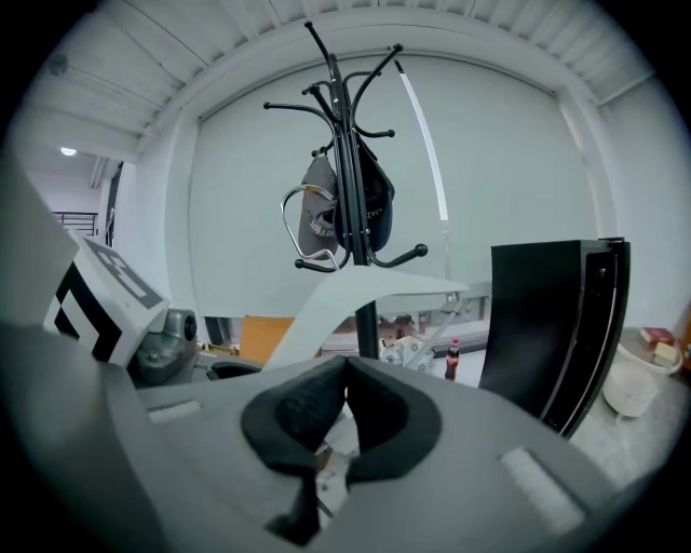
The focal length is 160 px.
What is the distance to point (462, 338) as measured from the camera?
3.119 feet

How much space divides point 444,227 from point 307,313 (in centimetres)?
83.2

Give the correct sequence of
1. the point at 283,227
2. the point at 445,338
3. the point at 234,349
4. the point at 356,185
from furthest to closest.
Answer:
the point at 445,338 > the point at 283,227 > the point at 234,349 > the point at 356,185

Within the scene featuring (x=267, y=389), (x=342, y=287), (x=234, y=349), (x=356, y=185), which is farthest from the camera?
(x=234, y=349)

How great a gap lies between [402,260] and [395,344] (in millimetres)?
711

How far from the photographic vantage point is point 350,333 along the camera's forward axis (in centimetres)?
113.9

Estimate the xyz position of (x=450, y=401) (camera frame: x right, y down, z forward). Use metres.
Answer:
(0.041, 0.050, 0.049)

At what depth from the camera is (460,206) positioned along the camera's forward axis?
0.698m

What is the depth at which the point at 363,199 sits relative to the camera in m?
0.318

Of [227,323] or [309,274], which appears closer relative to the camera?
[309,274]

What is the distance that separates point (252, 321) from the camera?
2.252ft

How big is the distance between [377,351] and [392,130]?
565 millimetres

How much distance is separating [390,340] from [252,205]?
1148 mm

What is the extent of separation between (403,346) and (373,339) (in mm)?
574

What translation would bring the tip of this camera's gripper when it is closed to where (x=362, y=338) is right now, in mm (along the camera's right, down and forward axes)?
(41, 89, 246)

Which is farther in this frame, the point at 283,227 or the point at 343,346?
the point at 343,346

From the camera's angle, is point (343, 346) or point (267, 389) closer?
point (267, 389)

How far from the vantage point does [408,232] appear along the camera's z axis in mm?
749

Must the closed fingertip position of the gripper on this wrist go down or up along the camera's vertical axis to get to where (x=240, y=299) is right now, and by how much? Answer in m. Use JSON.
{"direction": "down", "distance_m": 0.103}

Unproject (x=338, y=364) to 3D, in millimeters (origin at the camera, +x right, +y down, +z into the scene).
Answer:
(-6, 59, 100)

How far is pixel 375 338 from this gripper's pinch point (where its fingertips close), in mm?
270

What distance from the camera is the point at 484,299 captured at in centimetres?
105.6

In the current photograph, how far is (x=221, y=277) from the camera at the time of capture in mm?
954

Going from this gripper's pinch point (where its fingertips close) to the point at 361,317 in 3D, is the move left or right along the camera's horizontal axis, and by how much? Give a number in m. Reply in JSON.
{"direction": "right", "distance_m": 0.038}

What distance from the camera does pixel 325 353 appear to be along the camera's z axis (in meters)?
1.054

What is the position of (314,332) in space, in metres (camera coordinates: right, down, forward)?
(-0.025, 0.044, 0.122)

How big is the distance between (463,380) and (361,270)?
95.1 cm
